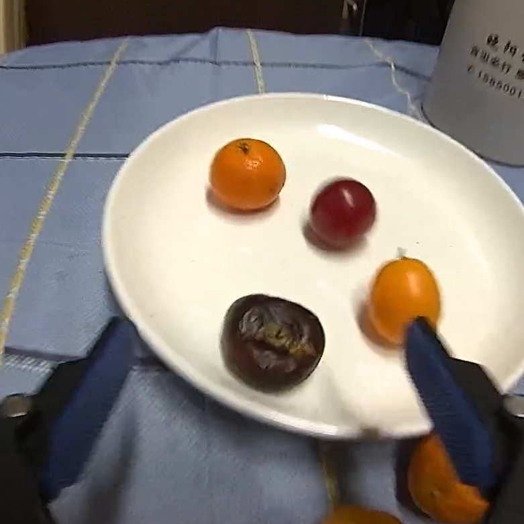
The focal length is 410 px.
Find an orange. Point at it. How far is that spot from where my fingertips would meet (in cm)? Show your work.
Where the fingertips would meet: pixel (267, 324), depth ≈ 13.1 cm
Orange: pixel (245, 170), depth ≈ 22.9 cm
Forward = object depth - fingertip depth = 22.9 - 13.1 = 9.8 cm
Right of the fingertips ≈ -1.2 cm
Down from the fingertips ≈ -6.1 cm
Distance = √(forward² + right² + down²) = √(9.8² + (-1.2)² + (-6.1)²) = 11.6 cm
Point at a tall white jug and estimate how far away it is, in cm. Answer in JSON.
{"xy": [514, 42], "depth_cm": 27.7}
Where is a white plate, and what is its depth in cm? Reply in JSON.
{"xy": [182, 257], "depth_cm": 21.9}
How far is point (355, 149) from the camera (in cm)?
30.5
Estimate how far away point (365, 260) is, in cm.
23.5
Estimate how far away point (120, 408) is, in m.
0.162
